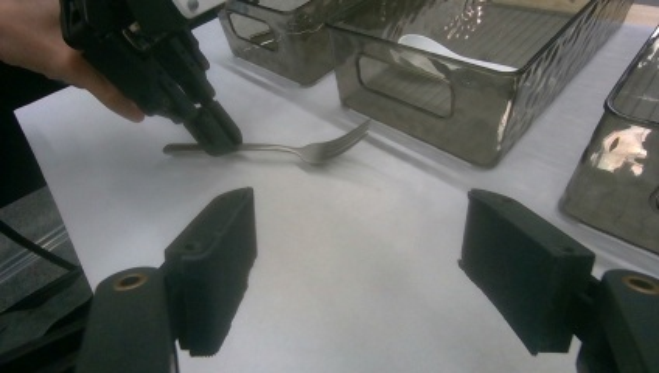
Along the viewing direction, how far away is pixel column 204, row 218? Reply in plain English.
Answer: From the viewpoint of this photo, pixel column 204, row 218 is 0.081 meters away.
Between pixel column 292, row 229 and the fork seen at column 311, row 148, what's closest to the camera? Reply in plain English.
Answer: Comparing how far pixel column 292, row 229 and the fork seen at column 311, row 148 are from the camera, the nearer is pixel column 292, row 229.
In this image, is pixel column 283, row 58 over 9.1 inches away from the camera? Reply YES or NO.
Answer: YES
